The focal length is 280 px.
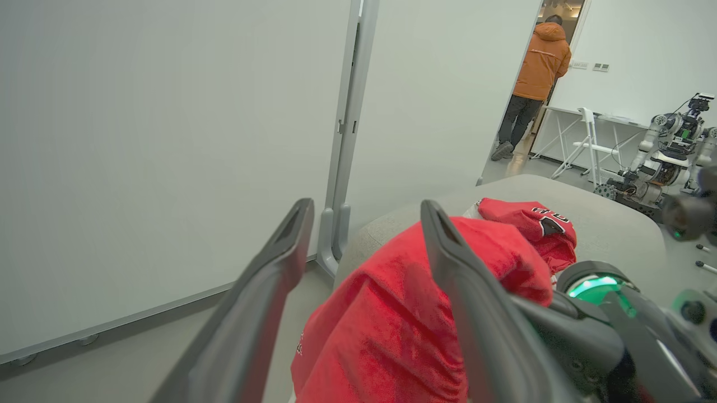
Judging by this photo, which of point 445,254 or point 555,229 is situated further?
point 555,229

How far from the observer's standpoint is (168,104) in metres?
0.462

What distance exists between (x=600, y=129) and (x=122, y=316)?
4.249m

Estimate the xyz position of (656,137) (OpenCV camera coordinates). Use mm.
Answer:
(2279, -413, 1968)

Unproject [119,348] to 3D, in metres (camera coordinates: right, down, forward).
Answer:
(-0.512, 0.336, 0.550)

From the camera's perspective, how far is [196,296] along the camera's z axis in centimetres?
64.2

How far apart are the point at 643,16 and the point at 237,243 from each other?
13.871 ft

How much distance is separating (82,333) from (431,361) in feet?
2.392

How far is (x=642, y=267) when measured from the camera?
1.788 ft

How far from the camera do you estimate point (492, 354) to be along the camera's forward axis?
0.058 m

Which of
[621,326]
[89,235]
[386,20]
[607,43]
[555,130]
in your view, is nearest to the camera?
[621,326]

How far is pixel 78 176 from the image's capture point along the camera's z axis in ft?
1.361

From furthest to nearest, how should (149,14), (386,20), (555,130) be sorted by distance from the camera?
(555,130) → (386,20) → (149,14)

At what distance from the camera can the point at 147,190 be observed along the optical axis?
0.489 metres

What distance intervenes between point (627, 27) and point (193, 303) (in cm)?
442.9

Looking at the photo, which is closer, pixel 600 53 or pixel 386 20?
pixel 386 20

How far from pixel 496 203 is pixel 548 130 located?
401.3 centimetres

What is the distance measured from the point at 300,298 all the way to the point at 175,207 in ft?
1.362

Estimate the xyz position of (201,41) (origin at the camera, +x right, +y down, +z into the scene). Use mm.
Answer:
(-270, -259, 458)

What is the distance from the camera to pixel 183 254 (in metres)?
0.581

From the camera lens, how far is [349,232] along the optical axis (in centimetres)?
93.2

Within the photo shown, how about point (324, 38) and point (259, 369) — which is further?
point (324, 38)

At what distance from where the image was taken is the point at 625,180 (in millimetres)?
2201
